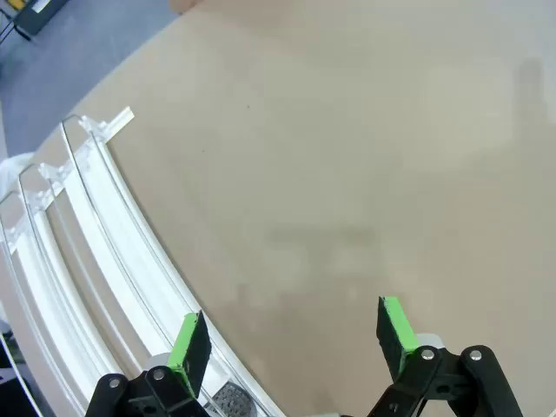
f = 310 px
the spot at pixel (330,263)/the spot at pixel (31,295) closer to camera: the spot at pixel (330,263)
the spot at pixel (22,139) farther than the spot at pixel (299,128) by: 32.2 inches
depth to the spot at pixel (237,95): 10.5 inches
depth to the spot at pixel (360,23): 10.3 inches
